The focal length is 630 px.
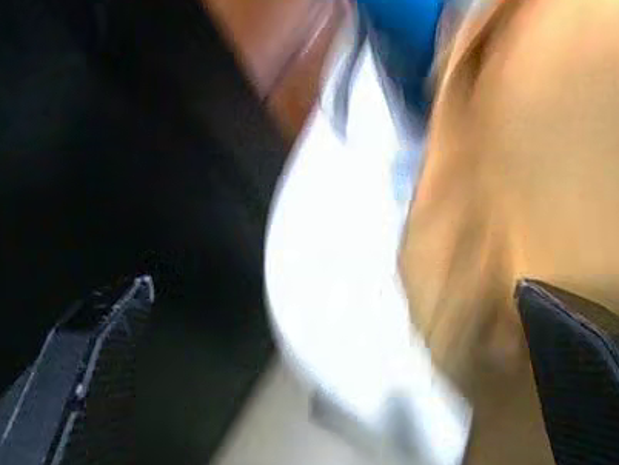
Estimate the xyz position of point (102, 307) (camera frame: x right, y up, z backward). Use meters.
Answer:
(-0.033, -0.012, -0.097)

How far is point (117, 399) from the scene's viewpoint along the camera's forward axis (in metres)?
0.090

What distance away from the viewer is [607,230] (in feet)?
0.393

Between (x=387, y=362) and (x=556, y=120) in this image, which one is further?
(x=387, y=362)

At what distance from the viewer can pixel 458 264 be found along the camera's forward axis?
131 millimetres

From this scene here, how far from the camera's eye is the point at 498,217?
0.427ft

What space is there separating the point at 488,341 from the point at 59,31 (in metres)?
0.367

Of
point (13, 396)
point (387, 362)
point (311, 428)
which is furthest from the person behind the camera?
point (311, 428)

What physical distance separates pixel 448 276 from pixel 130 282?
0.212 ft

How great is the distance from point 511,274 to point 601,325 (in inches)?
1.49

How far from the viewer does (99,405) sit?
0.082m

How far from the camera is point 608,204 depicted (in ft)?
0.393

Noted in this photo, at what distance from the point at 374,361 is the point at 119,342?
30.8cm

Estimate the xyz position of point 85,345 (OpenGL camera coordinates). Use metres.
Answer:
(-0.031, -0.015, -0.085)

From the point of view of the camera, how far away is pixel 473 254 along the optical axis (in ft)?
0.430

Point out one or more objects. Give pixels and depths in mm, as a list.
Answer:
- blurred tan cloth [576, 163]: 123 mm

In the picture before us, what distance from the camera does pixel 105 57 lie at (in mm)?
434
